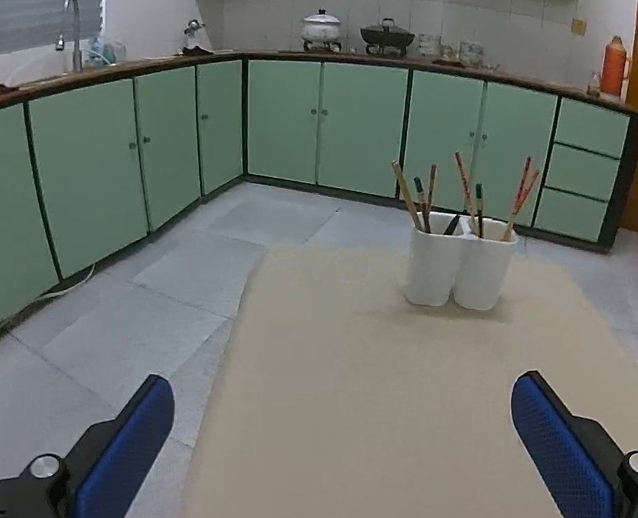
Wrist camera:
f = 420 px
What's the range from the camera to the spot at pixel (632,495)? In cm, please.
I'd say 6.1 centimeters.
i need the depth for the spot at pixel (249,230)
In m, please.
Approximately 1.976 meters.
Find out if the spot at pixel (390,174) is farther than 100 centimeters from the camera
yes
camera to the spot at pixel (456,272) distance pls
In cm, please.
58.9 centimeters from the camera.
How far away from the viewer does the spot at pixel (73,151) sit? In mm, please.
About 1320 millimeters.
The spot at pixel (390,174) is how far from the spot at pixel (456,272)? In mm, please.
1657 millimeters
